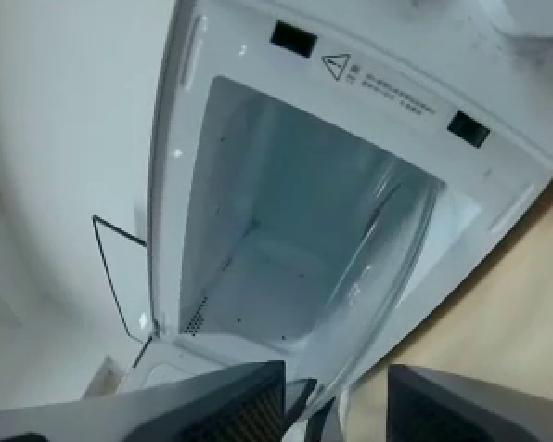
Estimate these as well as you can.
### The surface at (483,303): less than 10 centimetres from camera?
no

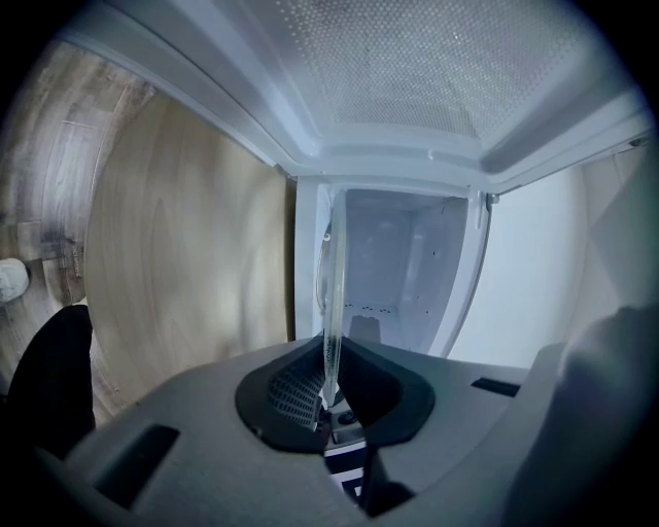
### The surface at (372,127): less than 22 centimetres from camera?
yes

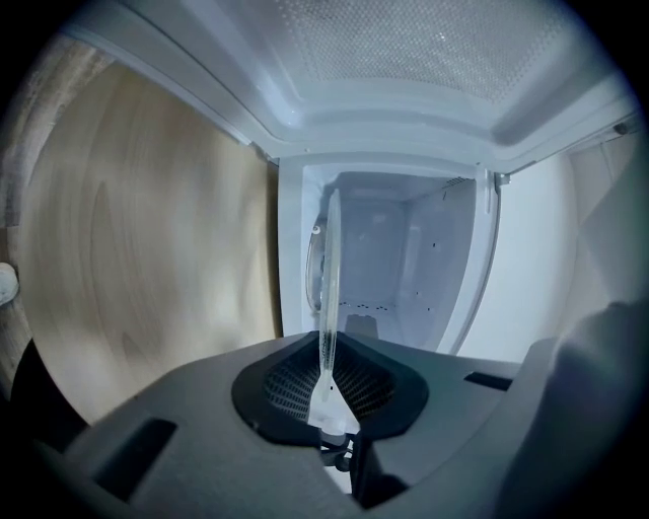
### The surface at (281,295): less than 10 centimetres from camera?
no

